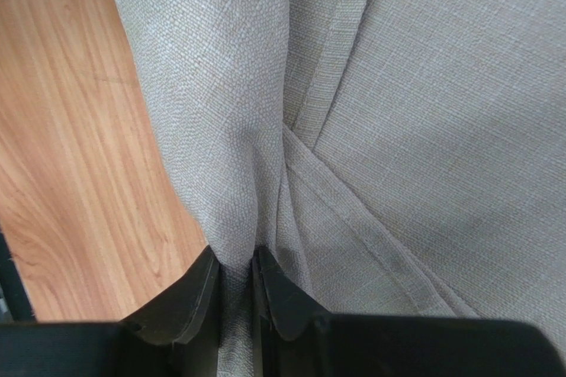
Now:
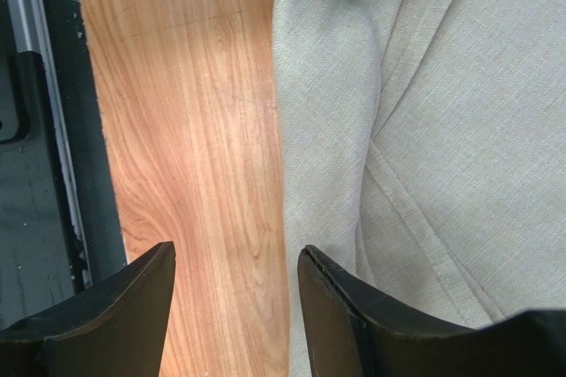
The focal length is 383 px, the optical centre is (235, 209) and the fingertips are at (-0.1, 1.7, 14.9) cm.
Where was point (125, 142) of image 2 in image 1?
out of view
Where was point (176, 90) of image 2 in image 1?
[31, 80]
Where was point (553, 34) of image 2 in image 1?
out of view
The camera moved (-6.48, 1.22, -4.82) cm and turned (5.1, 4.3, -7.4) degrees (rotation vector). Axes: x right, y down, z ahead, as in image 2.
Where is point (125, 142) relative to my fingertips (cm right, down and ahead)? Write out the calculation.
Same point in image 1: out of view, so can't triangulate
Estimated depth ≈ 22.9 cm
Right of the camera = (x − centre x) × depth / focal length = (125 − 235) × 22.9 / 383 = -6.6 cm
Down from the camera = (y − centre y) × depth / focal length = (142 − 209) × 22.9 / 383 = -4.0 cm
From the fingertips = (right, down, depth) − fingertips = (-6.6, -4.0, 22.9) − (-0.1, 1.7, 14.9) = (-6.5, -5.7, 8.0) cm
Between the fingers? no
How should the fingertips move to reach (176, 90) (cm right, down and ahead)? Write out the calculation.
Same point in image 1: (31, 80)
Lens distortion: small
With the camera's turn undone = (31, 80) rotated by (-5.1, -4.3, 7.4) degrees = (16, 85)
Shift in x = 16 − 176 = -160 px
Pixels from centre = 16 − 235 = -219 px
Depth = (focal length × move right − pixels from centre × move ahead) / shift = (383 × (-6.48) − (-219) × (-4.82)) / (-160) = (-2481.84 − 1055.58) / (-160) = -3537.42 / (-160) = 22.1 cm
Right of the camera = (x − centre x) × depth / focal length = (176 − 235) × 22.1 / 383 = -3.4 cm
Down from the camera = (y − centre y) × depth / focal length = (90 − 209) × 22.1 / 383 = -6.9 cm
From the fingertips = (right, down, depth) − fingertips = (-3.4, -6.9, 22.1) − (-0.1, 1.7, 14.9) = (-3.3, -8.6, 7.2) cm
Between the fingers? no
